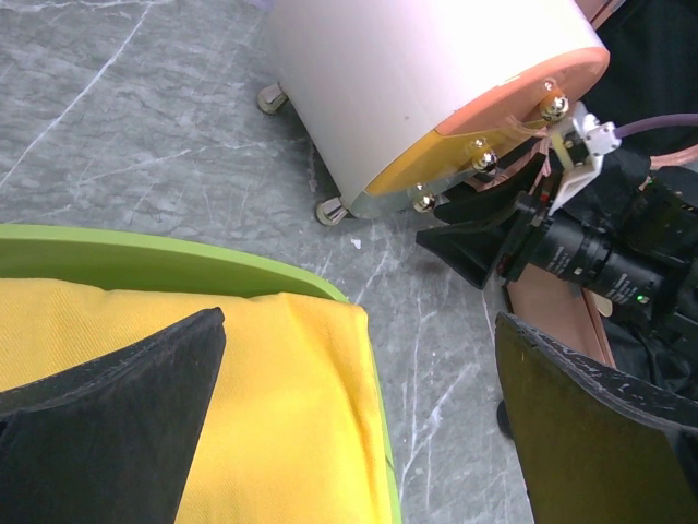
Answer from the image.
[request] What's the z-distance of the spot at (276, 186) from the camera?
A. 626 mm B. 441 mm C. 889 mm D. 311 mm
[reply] B
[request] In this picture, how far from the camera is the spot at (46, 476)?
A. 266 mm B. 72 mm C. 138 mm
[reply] B
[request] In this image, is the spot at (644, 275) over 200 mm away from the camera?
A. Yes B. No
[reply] A
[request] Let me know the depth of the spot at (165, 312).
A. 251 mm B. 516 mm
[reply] A
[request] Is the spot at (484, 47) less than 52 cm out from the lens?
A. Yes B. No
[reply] A
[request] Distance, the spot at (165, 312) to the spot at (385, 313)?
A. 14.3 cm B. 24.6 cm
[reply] B
